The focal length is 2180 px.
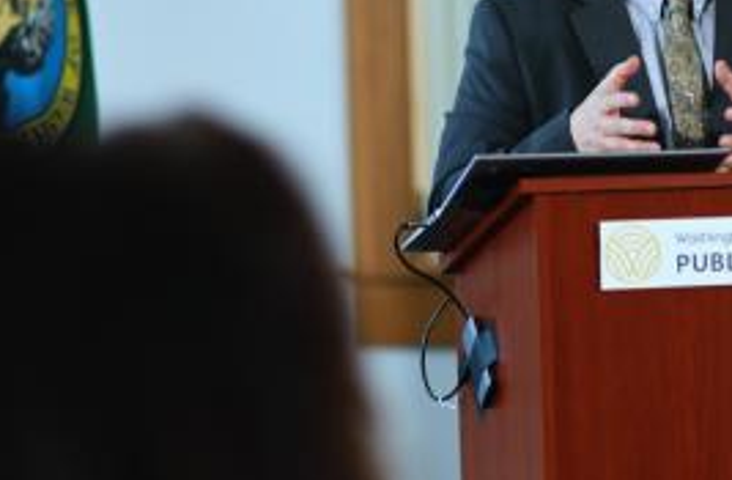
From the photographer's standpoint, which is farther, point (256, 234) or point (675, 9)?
point (675, 9)

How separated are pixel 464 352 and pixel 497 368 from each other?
0.25 m

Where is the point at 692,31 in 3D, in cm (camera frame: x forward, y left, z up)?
(406, -61, 39)

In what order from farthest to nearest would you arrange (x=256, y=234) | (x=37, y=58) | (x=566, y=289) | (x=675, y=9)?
(x=37, y=58)
(x=675, y=9)
(x=566, y=289)
(x=256, y=234)

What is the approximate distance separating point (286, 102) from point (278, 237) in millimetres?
5201

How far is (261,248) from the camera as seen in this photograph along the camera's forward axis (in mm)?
1115

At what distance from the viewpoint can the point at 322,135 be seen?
6279mm

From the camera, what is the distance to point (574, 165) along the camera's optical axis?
10.3 ft

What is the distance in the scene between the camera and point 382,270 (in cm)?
620

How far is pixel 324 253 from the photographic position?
1161mm

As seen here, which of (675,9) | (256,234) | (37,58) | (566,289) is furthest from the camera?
(37,58)

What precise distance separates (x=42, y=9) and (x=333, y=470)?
4.35 metres

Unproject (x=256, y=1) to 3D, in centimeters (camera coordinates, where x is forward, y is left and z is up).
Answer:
(631, 31, 69)

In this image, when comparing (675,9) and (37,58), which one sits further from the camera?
(37,58)

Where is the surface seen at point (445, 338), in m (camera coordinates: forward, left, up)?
(6.17, -0.22, -0.28)

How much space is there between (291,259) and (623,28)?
309 centimetres

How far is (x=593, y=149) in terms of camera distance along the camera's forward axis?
336 centimetres

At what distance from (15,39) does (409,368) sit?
1542 millimetres

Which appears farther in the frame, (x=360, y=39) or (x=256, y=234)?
(x=360, y=39)

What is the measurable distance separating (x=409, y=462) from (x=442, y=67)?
3.72ft

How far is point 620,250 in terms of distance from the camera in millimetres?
3126

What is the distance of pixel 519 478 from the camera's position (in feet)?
10.8

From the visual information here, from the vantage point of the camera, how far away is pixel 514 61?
414cm
